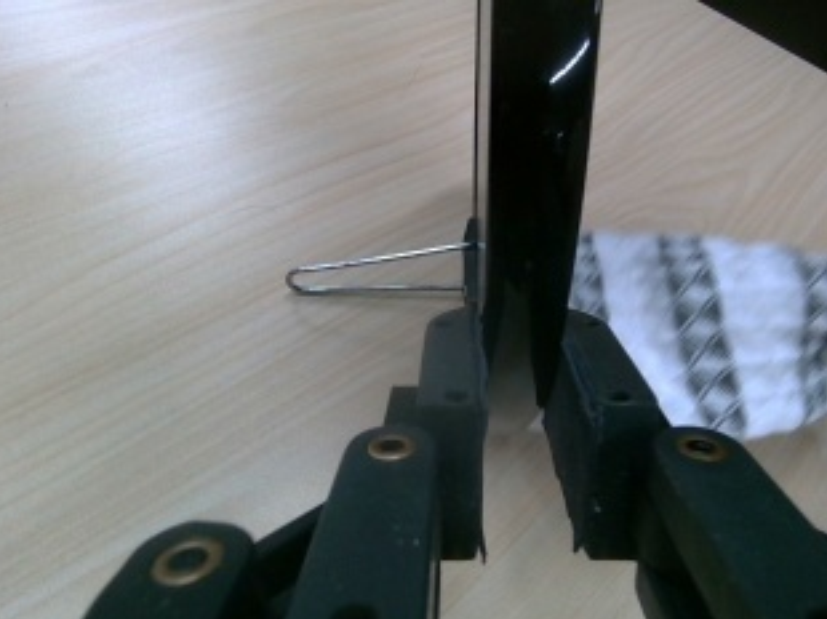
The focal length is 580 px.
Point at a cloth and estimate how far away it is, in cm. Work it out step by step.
Position in the image: (721, 310)
Edge pixels: (775, 430), (791, 249)
Apparent size = sqrt((791 - 775)^2 + (430 - 249)^2) = 182 px
Physical size ≈ 5.6 cm
Distance = focal length * physical size / apparent size = 580 * 5.6 / 182 = 17.8 cm
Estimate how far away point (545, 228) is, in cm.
7.8
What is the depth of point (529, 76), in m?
0.07
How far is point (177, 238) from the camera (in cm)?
23.5
